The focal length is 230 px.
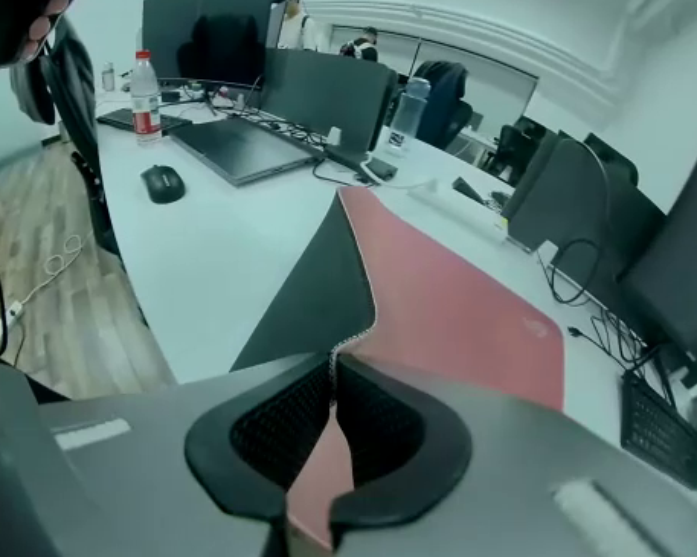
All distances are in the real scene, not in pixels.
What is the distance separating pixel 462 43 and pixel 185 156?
371.4 cm

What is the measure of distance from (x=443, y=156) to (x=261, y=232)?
88.6cm

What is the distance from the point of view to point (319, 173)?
45.6cm

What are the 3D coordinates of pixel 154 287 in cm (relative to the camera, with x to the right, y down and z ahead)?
(-20.6, 1.6, 20.1)

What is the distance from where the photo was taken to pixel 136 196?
0.27 metres

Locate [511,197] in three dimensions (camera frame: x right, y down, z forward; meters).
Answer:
(0.372, -0.170, 0.441)

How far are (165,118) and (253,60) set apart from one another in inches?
13.46

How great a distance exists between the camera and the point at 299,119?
61.2 cm

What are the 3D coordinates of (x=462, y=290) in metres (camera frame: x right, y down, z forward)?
(0.161, 0.020, 0.311)

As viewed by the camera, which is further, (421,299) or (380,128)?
(380,128)

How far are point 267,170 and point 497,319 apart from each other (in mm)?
446

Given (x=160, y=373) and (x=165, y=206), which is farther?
(x=160, y=373)

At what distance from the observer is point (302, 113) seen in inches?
23.34

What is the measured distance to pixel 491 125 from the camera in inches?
94.32

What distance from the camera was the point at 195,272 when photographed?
0.753ft

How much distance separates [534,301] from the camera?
1.138 ft

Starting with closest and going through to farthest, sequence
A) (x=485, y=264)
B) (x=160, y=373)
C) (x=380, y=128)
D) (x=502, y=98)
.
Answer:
(x=485, y=264) → (x=380, y=128) → (x=160, y=373) → (x=502, y=98)

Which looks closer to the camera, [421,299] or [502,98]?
[421,299]

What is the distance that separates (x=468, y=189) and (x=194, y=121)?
0.84m

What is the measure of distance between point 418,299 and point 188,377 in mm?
256

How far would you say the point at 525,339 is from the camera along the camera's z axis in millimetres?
271

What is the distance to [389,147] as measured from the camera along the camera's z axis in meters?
0.65

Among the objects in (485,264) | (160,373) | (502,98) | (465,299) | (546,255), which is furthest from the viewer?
(502,98)
